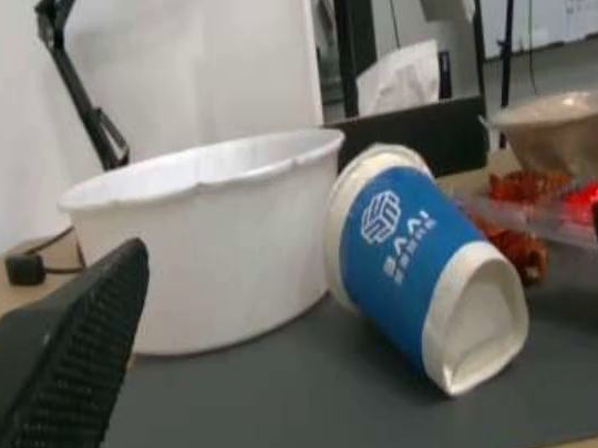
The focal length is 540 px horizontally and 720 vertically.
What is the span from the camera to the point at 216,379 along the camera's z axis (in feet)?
1.096

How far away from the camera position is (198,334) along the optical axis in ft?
1.202

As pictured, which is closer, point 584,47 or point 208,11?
point 208,11

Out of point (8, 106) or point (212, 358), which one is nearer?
point (212, 358)

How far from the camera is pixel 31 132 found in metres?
0.833

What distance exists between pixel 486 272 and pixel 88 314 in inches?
8.34

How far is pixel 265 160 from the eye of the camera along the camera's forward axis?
533 millimetres

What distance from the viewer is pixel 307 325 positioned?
1.240ft

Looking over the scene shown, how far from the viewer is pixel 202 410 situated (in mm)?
306

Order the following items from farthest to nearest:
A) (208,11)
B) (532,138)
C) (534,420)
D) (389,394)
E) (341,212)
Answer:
1. (208,11)
2. (532,138)
3. (341,212)
4. (389,394)
5. (534,420)

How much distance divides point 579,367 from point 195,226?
8.86 inches

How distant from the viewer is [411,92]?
0.747 metres

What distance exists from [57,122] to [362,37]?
50.8 cm

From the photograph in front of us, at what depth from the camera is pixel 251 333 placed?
37.3cm

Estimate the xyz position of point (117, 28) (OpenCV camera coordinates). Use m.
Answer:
(-0.265, -0.216, 0.798)

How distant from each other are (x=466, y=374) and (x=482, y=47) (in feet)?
7.961

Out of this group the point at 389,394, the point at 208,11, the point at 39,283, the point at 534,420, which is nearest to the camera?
the point at 534,420

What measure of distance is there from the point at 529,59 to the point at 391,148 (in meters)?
2.482

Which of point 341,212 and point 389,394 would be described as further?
point 341,212

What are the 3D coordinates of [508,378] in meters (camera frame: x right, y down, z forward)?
(0.108, 0.060, 0.274)

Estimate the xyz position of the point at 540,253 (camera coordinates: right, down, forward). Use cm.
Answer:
(16.7, 1.6, 36.5)

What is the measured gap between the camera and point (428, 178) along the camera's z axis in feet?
1.080

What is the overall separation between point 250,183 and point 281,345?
0.083m
